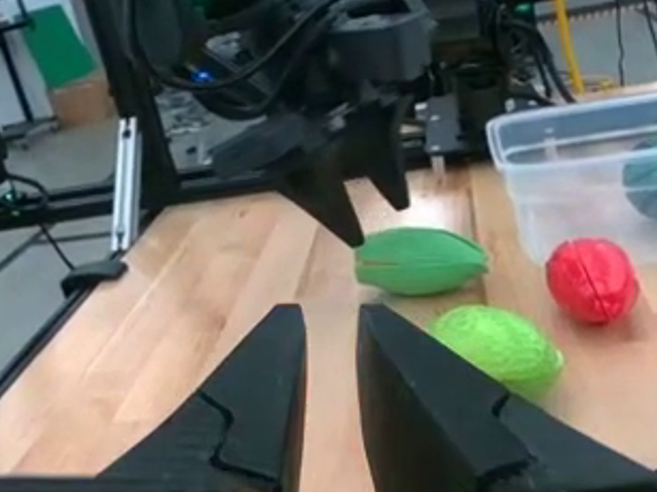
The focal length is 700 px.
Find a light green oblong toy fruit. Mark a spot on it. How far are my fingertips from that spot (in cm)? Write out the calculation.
Where the fingertips would meet: at (339, 330), depth ≈ 10.9 cm
Light green oblong toy fruit: at (414, 262), depth ≈ 45.8 cm
Forward = object depth - fingertip depth = 45.8 - 10.9 = 34.9 cm
Right of the fingertips ≈ 8.3 cm
Down from the fingertips ≈ 1.4 cm
Distance = √(forward² + right² + down²) = √(34.9² + 8.3² + 1.4²) = 35.9 cm
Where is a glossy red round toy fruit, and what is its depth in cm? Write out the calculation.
Pixel: (589, 270)
Opposite edges: (592, 240), (592, 324)
Span in the image = 324 - 240 = 84 px
Physical span ≈ 5.0 cm
Depth = focal length · physical span / span in the image = 700 · 5.0 / 84 = 41.7 cm
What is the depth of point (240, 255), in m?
0.61
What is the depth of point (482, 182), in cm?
63.7
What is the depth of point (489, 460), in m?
0.06
